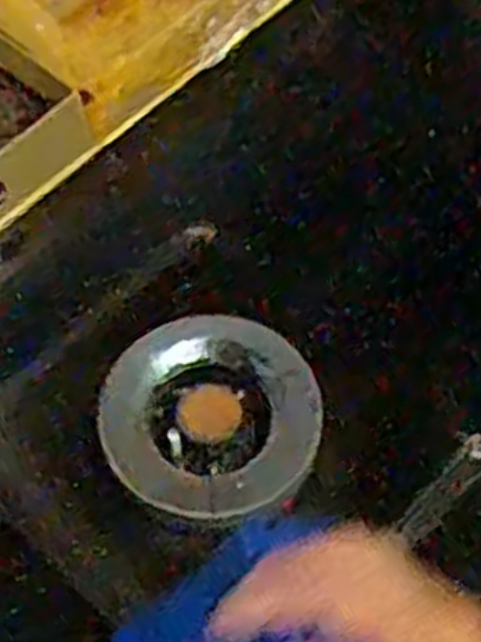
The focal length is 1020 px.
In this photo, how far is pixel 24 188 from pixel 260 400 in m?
0.192

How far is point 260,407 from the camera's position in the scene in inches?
18.97

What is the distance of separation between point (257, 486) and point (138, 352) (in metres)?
0.087

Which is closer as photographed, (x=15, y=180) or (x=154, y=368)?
(x=154, y=368)

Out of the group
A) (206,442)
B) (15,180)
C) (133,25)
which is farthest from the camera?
(133,25)

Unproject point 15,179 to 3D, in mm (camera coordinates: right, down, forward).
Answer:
(-123, -77, 570)

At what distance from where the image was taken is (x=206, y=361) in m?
0.492

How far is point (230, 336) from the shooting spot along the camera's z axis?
0.494 m

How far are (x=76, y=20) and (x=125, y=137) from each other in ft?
0.331

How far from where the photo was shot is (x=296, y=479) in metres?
0.465

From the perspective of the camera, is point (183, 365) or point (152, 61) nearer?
point (183, 365)

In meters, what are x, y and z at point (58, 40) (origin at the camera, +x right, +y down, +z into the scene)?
(-0.100, -0.152, 0.578)

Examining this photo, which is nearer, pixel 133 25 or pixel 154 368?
pixel 154 368

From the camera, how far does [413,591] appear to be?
0.338 m

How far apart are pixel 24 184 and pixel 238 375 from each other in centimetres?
17.7

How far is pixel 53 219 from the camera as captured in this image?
0.595 m

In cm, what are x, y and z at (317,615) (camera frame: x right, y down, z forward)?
(2.6, 9.8, 33.4)

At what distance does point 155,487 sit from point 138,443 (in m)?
0.023

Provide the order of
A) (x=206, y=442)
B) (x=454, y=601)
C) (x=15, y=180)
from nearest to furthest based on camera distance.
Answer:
(x=454, y=601), (x=206, y=442), (x=15, y=180)

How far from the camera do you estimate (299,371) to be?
490mm

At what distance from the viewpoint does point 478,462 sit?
498mm

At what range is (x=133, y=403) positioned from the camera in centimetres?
48.4

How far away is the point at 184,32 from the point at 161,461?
0.270 m
